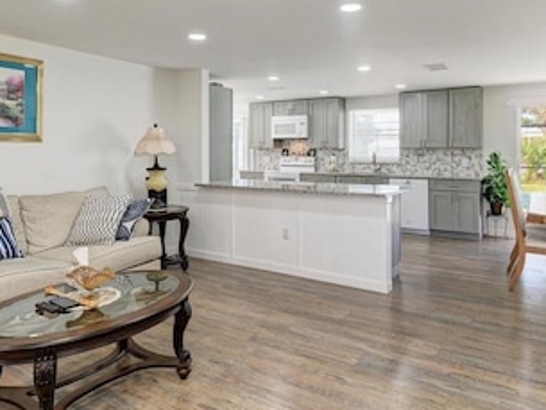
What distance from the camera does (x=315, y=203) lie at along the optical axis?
177 inches

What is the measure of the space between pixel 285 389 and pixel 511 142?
220 inches

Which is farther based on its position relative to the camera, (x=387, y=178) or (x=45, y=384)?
(x=387, y=178)

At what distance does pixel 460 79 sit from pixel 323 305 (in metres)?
3.88

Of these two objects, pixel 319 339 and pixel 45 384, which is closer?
pixel 45 384

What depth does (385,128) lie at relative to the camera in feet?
25.0

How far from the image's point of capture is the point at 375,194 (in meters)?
4.11

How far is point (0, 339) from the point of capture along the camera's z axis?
203 centimetres

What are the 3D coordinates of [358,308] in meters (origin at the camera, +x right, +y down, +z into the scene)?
(0.70, 0.81, 3.76)

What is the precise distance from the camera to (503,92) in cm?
647

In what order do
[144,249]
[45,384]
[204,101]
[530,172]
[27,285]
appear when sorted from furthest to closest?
[530,172], [204,101], [144,249], [27,285], [45,384]

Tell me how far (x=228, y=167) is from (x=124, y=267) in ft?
8.32

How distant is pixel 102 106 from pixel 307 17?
2.61 m

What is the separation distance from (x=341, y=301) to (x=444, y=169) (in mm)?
4128

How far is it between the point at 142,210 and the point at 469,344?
2.90 meters

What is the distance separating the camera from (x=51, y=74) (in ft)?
13.6

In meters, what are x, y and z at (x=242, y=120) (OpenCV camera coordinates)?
(-0.64, -1.82, 9.26)

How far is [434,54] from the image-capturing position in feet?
14.1

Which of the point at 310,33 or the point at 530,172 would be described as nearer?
the point at 310,33

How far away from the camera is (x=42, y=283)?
3.18 m

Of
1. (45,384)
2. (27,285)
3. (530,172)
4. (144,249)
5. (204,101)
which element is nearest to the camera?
(45,384)

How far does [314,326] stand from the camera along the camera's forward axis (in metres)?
3.40

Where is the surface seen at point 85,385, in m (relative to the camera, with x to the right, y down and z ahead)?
(-0.98, 0.92, 2.48)
